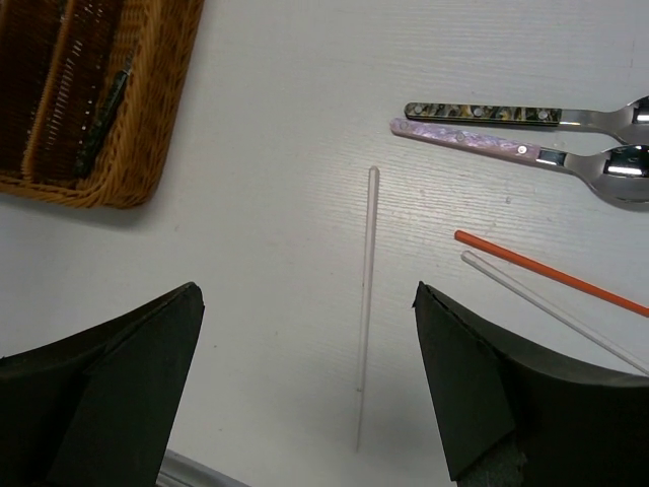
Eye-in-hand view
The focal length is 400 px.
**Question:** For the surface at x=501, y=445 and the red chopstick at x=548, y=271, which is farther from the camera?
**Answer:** The red chopstick at x=548, y=271.

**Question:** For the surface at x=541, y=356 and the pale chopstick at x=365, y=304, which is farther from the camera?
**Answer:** The pale chopstick at x=365, y=304.

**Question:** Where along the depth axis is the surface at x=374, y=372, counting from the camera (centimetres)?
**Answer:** 32.0 centimetres.

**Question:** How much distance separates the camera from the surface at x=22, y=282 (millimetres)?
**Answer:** 438 millimetres.

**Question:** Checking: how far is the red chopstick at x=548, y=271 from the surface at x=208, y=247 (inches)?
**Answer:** 11.3 inches.

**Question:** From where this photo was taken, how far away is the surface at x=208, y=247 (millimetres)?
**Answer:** 374 millimetres.

